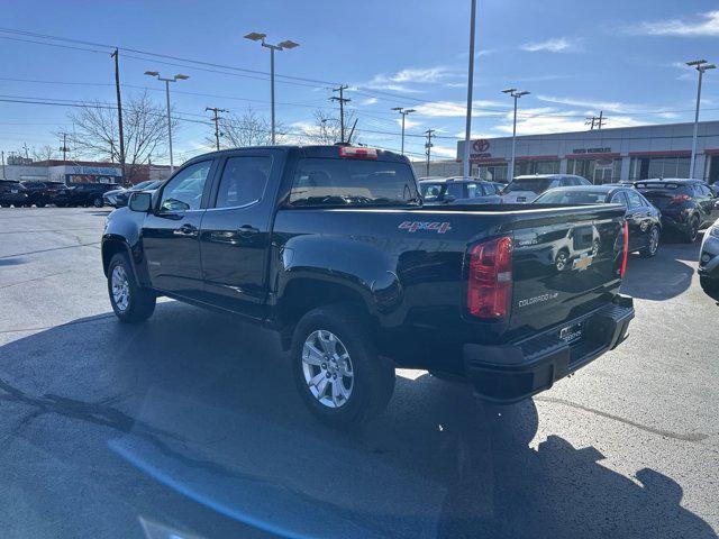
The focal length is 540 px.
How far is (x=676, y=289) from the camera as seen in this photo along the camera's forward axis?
8.49 m

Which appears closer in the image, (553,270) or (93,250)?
(553,270)

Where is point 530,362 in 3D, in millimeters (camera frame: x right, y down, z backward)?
(947, 512, -3008)

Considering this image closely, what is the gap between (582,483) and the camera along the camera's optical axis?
316 cm

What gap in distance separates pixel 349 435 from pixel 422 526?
3.53 feet

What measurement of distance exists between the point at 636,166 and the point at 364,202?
48.3 meters

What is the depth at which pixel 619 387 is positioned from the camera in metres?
4.59

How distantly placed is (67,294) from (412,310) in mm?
6651

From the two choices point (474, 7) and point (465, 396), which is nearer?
point (465, 396)

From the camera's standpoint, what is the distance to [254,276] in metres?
4.42

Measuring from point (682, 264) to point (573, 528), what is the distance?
9.72 meters

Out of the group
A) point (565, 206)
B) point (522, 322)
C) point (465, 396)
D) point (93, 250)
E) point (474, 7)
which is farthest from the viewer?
point (474, 7)

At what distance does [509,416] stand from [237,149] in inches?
125

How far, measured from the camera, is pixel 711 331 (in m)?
6.23

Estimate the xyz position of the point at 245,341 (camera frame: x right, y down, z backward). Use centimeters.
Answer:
(-123, 78, -586)

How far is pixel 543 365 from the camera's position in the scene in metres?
3.06

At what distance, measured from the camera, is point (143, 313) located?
631 centimetres

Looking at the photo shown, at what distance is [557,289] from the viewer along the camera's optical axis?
3.46m

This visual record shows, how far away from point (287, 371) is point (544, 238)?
271 centimetres

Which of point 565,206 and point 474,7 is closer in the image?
point 565,206

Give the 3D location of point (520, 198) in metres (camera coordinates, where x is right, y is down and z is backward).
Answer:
(4.96, -2.20, -16.75)

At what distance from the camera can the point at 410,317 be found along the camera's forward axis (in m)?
3.30

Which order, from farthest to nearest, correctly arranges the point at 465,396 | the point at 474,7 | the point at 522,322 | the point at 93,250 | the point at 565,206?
1. the point at 474,7
2. the point at 93,250
3. the point at 465,396
4. the point at 565,206
5. the point at 522,322
